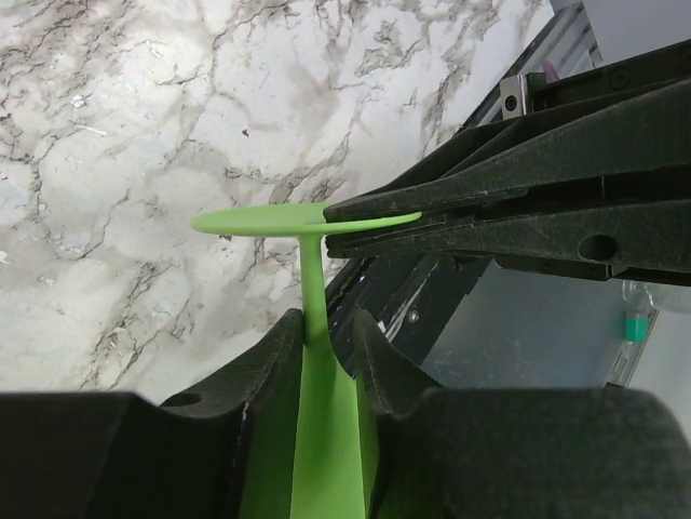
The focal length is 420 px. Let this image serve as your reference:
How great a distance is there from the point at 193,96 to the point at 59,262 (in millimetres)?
138

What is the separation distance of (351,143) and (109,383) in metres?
0.262

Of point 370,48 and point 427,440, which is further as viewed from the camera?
point 370,48

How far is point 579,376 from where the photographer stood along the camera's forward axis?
64.5 cm

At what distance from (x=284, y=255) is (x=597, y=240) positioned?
25.5cm

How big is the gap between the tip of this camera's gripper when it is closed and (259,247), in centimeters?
19.3

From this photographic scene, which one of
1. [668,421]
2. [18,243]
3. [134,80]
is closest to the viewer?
[668,421]

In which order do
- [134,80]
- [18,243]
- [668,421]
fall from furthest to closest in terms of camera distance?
[134,80] > [18,243] > [668,421]

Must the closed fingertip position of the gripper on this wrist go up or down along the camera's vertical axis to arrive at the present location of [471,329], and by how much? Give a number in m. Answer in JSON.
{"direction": "down", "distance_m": 0.055}

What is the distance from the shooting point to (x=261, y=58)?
12.53 inches

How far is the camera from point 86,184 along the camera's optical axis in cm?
25.8

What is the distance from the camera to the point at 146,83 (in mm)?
274

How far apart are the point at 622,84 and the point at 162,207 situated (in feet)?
0.862

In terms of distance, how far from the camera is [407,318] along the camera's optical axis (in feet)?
1.387

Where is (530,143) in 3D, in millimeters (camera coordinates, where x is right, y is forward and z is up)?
(50, 117, 34)

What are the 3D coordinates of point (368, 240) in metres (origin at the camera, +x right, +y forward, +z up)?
(0.006, 0.135, 0.008)

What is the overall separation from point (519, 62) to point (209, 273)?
1.461ft

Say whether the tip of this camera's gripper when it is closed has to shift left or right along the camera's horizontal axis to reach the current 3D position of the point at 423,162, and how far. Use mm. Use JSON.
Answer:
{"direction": "right", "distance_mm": 35}

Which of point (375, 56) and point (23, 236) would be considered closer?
point (23, 236)

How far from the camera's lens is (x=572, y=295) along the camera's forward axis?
2.003 ft

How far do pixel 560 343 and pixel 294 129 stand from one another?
489 mm

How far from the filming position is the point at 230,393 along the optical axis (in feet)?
0.255

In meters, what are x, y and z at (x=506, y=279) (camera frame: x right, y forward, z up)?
(0.192, 0.514, -0.018)

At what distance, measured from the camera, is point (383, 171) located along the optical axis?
39.6 centimetres

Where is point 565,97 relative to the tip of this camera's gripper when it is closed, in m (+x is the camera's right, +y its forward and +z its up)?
(0.089, 0.011, 0.083)

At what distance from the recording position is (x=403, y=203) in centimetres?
12.8

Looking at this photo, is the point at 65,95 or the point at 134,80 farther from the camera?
the point at 134,80
